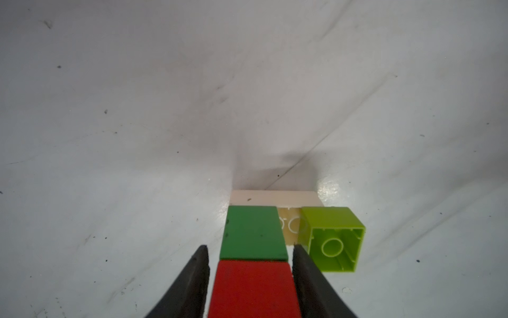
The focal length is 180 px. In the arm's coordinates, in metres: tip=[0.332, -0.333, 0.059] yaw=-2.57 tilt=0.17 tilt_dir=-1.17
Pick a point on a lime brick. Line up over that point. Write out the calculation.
Lime brick: at (332, 236)
Spot straight below the gripper: (250, 205)
Error right in the picture ≈ 0.044 m
Error up in the picture ≈ 0.006 m, after correcting for the viewing angle (in raw pixels, the point is below the landing spot)
Picture right, in the arm's axes = (cos(yaw), sin(yaw)) = (cos(-2.57), sin(-2.57)) = (-0.841, -0.541)
Picture up, in the arm's axes = (-sin(yaw), cos(yaw)) = (0.541, -0.841)
Move = error right × picture right + error up × picture up = 0.044 × (-0.841, -0.541) + 0.006 × (0.541, -0.841) = (-0.034, -0.029) m
Goal = tip + move = (0.332, -0.333) + (-0.034, -0.029) = (0.298, -0.362) m
Distance to move = √((-0.034)² + (-0.029)²) = 0.045 m
Already lined up (within 0.02 m)? 0.045 ≥ 0.02, so no
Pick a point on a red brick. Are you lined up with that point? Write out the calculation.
Red brick: at (253, 288)
Spot straight below the gripper: (250, 205)
Error right in the picture ≈ -0.001 m
Error up in the picture ≈ 0.013 m, after correcting for the viewing angle (in raw pixels, the point is below the landing spot)
Picture right, in the arm's axes = (cos(yaw), sin(yaw)) = (cos(-2.57), sin(-2.57)) = (-0.841, -0.541)
Picture up, in the arm's axes = (-sin(yaw), cos(yaw)) = (0.541, -0.841)
Move = error right × picture right + error up × picture up = -0.001 × (-0.841, -0.541) + 0.013 × (0.541, -0.841) = (0.008, -0.010) m
Goal = tip + move = (0.332, -0.333) + (0.008, -0.010) = (0.340, -0.343) m
Distance to move = √(0.008² + (-0.010)²) = 0.013 m
Lined up (within 0.02 m)? 0.013 < 0.02, so yes
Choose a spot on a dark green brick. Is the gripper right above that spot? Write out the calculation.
Dark green brick: at (253, 234)
Spot straight below the gripper: (250, 205)
Error right in the picture ≈ 0.000 m
Error up in the picture ≈ 0.013 m, after correcting for the viewing angle (in raw pixels, the point is below the landing spot)
Picture right, in the arm's axes = (cos(yaw), sin(yaw)) = (cos(-2.57), sin(-2.57)) = (-0.841, -0.541)
Picture up, in the arm's axes = (-sin(yaw), cos(yaw)) = (0.541, -0.841)
Move = error right × picture right + error up × picture up = 0.000 × (-0.841, -0.541) + 0.013 × (0.541, -0.841) = (0.007, -0.011) m
Goal = tip + move = (0.332, -0.333) + (0.007, -0.011) = (0.339, -0.344) m
Distance to move = √(0.007² + (-0.011)²) = 0.013 m
Lined up (within 0.02 m)? 0.013 < 0.02, so yes
